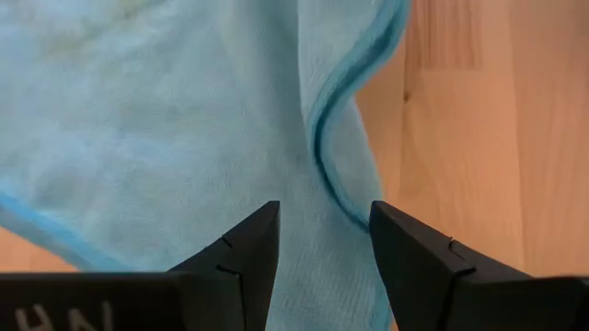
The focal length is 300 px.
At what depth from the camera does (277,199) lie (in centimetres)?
13.4

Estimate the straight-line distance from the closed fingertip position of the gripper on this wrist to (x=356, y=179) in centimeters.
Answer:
2.9

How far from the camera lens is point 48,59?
7.22 inches

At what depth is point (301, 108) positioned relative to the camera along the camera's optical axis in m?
0.144

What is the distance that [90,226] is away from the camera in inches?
5.75

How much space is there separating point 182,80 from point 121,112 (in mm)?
38

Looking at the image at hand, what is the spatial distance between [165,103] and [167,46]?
0.037 metres

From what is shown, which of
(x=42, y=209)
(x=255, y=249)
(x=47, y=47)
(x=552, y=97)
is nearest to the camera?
(x=255, y=249)

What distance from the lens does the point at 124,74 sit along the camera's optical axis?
169 mm

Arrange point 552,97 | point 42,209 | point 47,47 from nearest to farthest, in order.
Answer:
point 552,97 → point 42,209 → point 47,47

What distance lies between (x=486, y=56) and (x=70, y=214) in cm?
21.6

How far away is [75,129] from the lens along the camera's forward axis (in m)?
0.165

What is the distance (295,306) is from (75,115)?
0.159m

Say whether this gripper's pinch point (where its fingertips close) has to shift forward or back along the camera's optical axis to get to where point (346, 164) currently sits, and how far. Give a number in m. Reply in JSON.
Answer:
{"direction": "forward", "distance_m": 0.022}

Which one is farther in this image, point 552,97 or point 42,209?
point 42,209

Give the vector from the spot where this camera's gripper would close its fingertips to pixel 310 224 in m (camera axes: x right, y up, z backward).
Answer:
(-0.004, -0.005, -0.019)

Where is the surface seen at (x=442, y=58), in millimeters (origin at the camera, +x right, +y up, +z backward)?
(68, 52, -139)

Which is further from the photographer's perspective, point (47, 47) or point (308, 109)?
point (47, 47)

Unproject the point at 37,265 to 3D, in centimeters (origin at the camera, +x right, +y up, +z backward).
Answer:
(-12.8, -4.8, -14.5)

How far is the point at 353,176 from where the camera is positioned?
5.09 inches

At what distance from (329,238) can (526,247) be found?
0.245 feet

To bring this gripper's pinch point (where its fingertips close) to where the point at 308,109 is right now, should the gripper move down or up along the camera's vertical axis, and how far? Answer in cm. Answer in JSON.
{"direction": "up", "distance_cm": 4.4}

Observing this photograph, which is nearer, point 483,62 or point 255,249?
point 255,249

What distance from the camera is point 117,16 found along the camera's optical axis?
0.183m

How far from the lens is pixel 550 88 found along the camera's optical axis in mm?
127

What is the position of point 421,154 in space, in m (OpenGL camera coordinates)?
(0.053, 0.006, -0.128)

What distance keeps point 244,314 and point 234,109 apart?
108 mm
